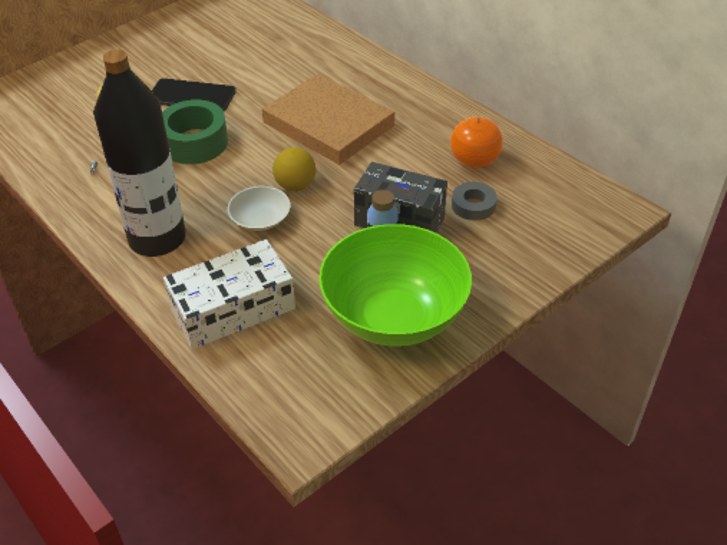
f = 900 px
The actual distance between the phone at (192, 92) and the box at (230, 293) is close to 1.8ft.
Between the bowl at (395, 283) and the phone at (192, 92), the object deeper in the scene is the phone.
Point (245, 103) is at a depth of 5.1ft.
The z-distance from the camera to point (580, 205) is 4.5ft.
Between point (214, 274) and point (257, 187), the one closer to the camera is point (214, 274).
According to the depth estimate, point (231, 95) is 5.1ft from the camera.
